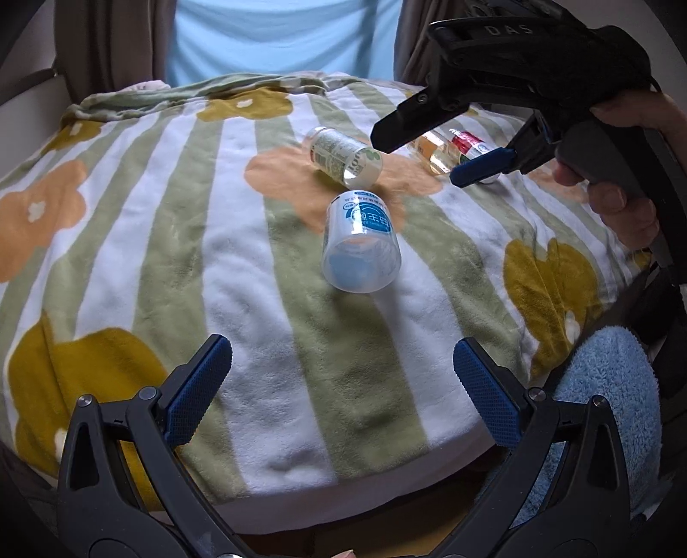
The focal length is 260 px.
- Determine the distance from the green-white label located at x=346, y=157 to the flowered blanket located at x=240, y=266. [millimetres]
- 173 mm or so.
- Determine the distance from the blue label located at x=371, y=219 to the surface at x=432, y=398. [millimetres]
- 144 mm or so.
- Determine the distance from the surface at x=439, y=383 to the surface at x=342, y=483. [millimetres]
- 106 mm or so.
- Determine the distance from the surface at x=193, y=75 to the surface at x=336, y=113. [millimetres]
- 859 mm or so.
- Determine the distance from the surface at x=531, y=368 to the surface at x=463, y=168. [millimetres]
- 217 mm or so.
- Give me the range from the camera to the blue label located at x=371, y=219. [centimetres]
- That's 19.5 cm.
